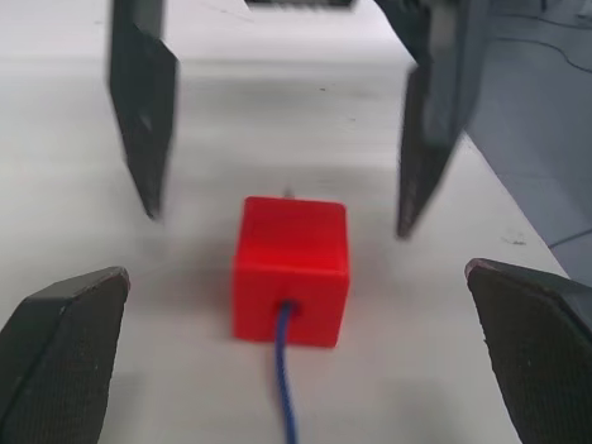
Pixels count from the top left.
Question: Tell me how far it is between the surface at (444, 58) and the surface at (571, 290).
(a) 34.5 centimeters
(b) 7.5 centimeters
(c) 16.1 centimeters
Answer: b

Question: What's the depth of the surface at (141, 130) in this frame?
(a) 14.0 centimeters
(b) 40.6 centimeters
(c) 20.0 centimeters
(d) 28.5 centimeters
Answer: a

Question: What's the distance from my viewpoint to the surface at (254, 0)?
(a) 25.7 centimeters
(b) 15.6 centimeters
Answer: b

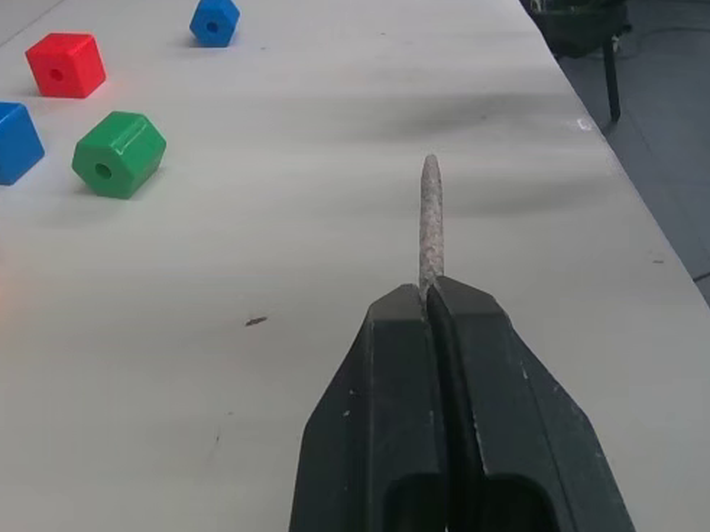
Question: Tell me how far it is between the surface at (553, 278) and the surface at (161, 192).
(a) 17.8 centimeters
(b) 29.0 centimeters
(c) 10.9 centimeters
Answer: a

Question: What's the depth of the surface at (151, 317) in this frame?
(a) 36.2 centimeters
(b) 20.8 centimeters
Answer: b

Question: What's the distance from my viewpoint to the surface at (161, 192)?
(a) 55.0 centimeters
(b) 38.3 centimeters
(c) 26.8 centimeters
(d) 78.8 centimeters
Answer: c

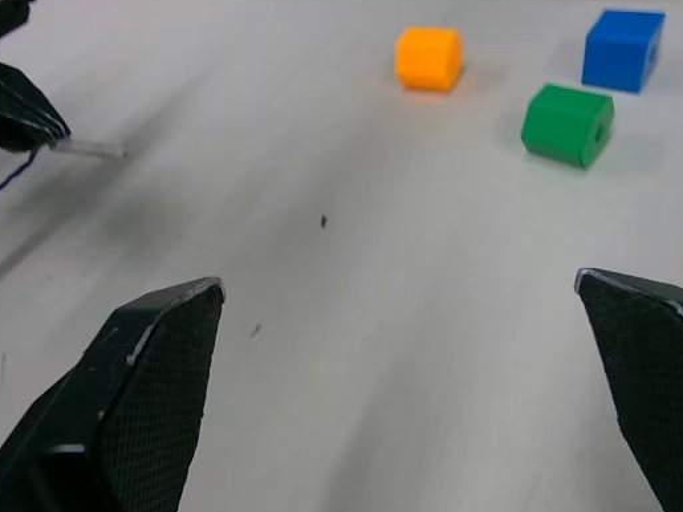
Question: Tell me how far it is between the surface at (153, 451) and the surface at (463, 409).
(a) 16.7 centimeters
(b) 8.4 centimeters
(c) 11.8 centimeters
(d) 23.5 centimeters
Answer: c

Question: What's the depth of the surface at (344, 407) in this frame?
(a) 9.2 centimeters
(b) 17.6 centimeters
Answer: b

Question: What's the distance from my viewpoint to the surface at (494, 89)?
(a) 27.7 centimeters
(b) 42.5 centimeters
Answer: a

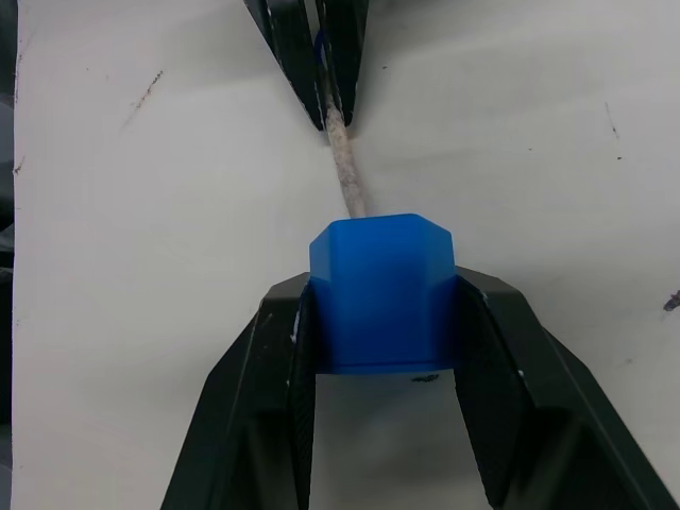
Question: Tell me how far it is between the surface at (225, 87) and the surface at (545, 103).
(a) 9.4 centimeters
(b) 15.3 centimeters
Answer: a

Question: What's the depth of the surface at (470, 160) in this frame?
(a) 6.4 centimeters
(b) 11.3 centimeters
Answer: b

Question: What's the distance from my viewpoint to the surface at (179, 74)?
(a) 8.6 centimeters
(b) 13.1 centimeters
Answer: b

